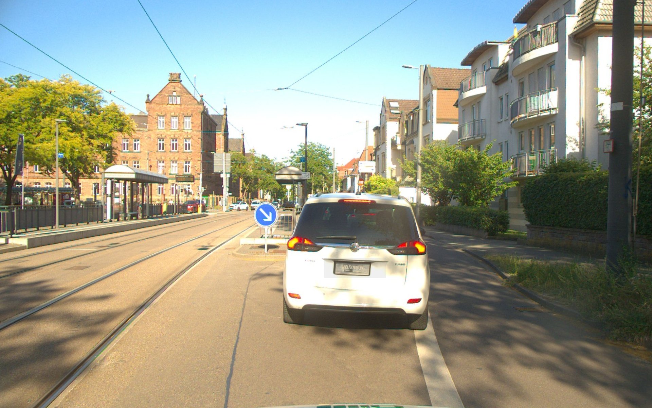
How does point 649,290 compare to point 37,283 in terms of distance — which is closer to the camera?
point 649,290

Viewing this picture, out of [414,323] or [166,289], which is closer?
[414,323]

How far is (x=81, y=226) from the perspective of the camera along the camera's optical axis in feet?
85.7

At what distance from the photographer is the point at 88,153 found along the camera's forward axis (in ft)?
170

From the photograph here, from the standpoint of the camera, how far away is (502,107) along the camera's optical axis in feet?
111

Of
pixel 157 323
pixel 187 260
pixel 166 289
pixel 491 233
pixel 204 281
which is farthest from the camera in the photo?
pixel 491 233

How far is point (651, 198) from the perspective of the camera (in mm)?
12650

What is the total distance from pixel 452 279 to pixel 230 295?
5.06 metres

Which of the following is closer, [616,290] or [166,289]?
[616,290]

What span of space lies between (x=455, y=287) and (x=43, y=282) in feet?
25.8

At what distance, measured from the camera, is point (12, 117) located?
5292 centimetres

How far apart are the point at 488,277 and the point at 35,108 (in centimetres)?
5339

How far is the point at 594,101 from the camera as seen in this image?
23.9 m

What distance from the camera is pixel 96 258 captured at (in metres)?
14.7

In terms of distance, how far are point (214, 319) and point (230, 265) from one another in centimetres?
602

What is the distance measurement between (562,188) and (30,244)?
16.5m

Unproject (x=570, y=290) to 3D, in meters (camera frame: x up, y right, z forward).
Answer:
(-1.41, 3.91, 8.97)

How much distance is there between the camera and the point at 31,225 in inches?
862

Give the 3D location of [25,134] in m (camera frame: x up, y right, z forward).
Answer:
(6.01, -29.11, 52.17)

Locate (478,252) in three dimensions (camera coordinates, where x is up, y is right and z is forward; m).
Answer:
(-1.54, 4.59, 17.11)

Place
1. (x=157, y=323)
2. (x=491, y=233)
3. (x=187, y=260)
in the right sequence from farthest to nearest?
(x=491, y=233), (x=187, y=260), (x=157, y=323)

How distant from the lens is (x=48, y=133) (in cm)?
5082

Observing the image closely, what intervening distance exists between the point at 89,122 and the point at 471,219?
4491cm
